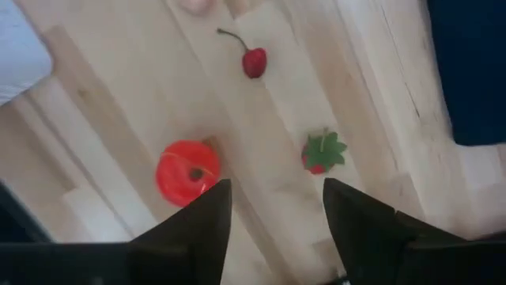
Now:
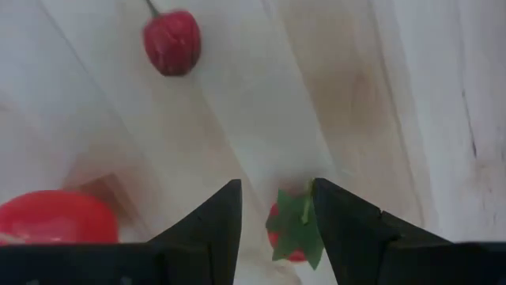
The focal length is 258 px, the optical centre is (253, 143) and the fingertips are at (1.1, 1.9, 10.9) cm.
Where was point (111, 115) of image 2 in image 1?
[217, 101]
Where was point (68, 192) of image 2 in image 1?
[197, 142]
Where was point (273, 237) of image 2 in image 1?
[303, 159]
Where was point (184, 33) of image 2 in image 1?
[261, 59]
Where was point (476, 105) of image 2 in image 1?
[414, 89]
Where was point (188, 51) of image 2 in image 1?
[262, 66]
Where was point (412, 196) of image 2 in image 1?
[383, 140]
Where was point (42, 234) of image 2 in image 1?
[190, 158]
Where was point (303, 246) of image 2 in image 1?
[321, 163]
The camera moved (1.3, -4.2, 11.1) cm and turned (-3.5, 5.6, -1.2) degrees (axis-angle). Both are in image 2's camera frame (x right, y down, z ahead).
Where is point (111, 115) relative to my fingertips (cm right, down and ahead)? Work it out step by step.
Same point in image 1: (217, 101)
Lens distortion: small
Without the rotation = (217, 101) rotated by (3.5, -5.6, 1.2) degrees = (191, 83)
Disparity in x = 191 - 111 = 80 px
Pixels from centre = 191 - 253 = -62 px
Depth = (focal length * move right - pixels from centre * move ahead) / disparity = (258 * 1.3 - (-62) * 11.1) / 80 = (335.4 - (-688.2)) / 80 = 1023.6 / 80 = 12.8 cm
Right of the camera = (x - centre x) * depth / focal length = (111 - 253) * 12.8 / 258 = -7.0 cm
Down from the camera = (y - centre y) * depth / focal length = (115 - 143) * 12.8 / 258 = -1.4 cm
From the fingertips = (right, down, depth) - fingertips = (-7.0, -1.4, 12.8) - (1.1, 1.9, 10.9) = (-8.1, -3.3, 1.9) cm
Between the fingers? no
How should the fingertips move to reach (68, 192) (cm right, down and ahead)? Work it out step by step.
Same point in image 1: (197, 142)
Lens distortion: small
Without the rotation = (197, 142) rotated by (3.5, -5.6, 1.2) degrees = (170, 124)
Disparity in x = 170 - 68 = 102 px
Pixels from centre = 170 - 253 = -83 px
Depth = (focal length * move right - pixels from centre * move ahead) / disparity = (258 * 1.3 - (-83) * 11.1) / 102 = (335.4 - (-921.3)) / 102 = 1256.7 / 102 = 12.3 cm
Right of the camera = (x - centre x) * depth / focal length = (68 - 253) * 12.3 / 258 = -8.8 cm
Down from the camera = (y - centre y) * depth / focal length = (192 - 143) * 12.3 / 258 = 2.3 cm
From the fingertips = (right, down, depth) - fingertips = (-8.8, 2.3, 12.3) - (1.1, 1.9, 10.9) = (-9.9, 0.4, 1.4) cm
Between the fingers? no
